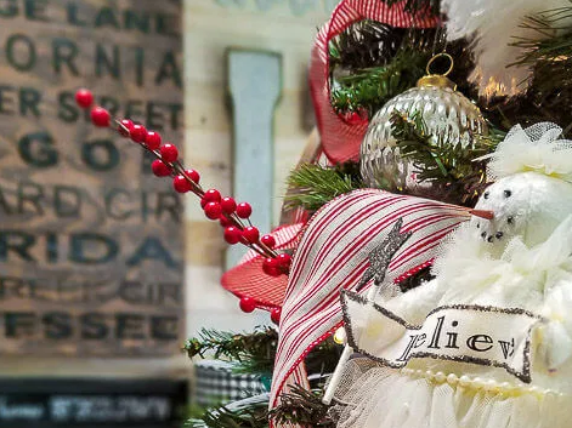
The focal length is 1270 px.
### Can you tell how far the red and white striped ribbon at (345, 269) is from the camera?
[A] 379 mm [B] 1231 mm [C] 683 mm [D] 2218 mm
[C] 683 mm

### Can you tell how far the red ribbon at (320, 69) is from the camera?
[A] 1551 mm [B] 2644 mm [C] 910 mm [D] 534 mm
[C] 910 mm

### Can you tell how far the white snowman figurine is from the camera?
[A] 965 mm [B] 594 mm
[B] 594 mm

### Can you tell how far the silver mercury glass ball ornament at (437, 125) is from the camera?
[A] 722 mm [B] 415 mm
[A] 722 mm

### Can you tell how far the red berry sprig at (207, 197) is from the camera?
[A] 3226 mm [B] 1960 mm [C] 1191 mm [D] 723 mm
[D] 723 mm

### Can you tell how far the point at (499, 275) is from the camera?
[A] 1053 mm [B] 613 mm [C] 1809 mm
[B] 613 mm

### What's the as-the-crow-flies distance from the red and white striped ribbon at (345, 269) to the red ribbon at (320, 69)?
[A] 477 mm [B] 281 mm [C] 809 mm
[B] 281 mm

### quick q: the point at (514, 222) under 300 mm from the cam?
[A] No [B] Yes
[A] No

